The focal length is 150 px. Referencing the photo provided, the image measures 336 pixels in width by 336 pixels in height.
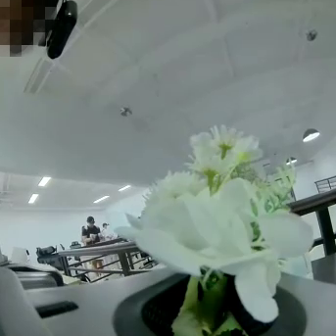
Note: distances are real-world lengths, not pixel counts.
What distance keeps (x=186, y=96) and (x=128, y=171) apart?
2188mm

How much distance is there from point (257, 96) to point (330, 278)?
4.054m

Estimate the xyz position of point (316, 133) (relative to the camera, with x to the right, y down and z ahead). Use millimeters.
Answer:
(3587, -1034, 2499)

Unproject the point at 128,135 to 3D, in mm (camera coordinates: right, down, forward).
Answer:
(-971, -791, 3775)

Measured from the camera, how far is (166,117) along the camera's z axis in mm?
3719

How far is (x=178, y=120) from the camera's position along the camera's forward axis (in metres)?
3.882

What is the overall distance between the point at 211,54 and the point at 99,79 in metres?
1.960

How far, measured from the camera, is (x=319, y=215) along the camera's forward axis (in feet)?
1.444

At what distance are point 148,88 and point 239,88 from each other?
198.4 cm

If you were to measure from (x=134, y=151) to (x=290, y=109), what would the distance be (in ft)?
15.160

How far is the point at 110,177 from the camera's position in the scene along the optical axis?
333.0 centimetres

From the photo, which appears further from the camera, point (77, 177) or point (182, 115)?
point (182, 115)

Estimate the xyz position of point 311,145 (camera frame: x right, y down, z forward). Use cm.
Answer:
(522.9, -107.1, 387.5)

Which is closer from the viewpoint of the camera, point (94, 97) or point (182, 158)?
point (94, 97)

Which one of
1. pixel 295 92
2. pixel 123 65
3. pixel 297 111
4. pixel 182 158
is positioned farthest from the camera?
pixel 182 158

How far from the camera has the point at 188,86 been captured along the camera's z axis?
293.7 cm

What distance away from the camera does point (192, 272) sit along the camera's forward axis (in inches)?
2.75

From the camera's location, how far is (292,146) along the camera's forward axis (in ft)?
16.080

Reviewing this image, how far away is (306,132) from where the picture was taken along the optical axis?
273.5 cm

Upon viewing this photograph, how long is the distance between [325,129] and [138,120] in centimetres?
539.0

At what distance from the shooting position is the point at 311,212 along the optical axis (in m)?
0.465

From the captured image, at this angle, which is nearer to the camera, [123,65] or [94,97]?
[123,65]

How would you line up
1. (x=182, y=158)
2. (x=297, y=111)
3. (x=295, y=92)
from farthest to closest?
1. (x=182, y=158)
2. (x=297, y=111)
3. (x=295, y=92)
